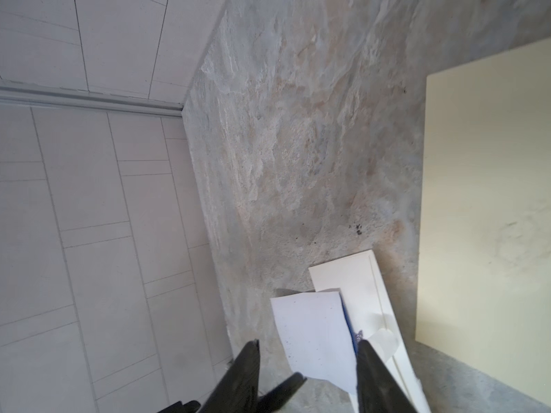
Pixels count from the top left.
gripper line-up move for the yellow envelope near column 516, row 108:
139 millimeters to the right; 82 millimeters up.
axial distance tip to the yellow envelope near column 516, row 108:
101 millimeters.
